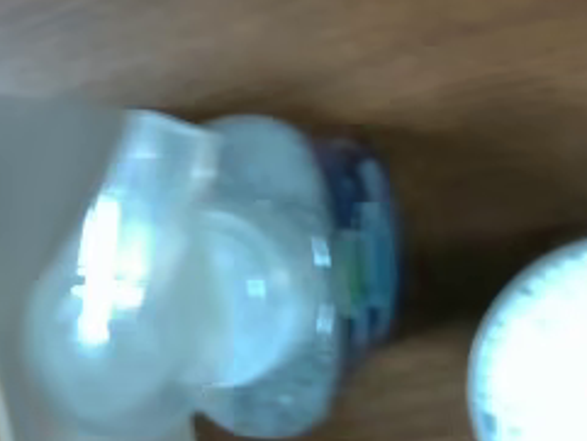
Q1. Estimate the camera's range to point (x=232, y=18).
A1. 30 cm

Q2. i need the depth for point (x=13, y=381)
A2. 23 cm

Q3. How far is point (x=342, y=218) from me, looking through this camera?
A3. 21 cm

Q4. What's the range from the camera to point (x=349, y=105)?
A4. 29 cm

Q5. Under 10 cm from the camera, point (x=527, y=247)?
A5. no

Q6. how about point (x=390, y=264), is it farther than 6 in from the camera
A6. yes

